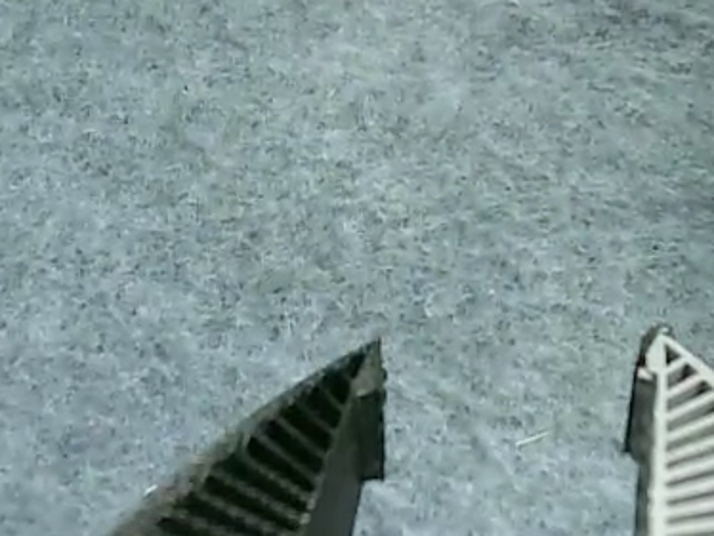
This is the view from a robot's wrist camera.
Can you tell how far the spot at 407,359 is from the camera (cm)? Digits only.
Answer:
17.8
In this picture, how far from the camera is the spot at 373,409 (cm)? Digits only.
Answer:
12.1
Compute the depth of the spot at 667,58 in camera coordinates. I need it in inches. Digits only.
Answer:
7.5
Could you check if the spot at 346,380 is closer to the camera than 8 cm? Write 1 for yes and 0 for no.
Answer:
0
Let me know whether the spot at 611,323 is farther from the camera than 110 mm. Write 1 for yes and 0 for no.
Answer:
1
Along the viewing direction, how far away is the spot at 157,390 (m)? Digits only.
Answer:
0.186
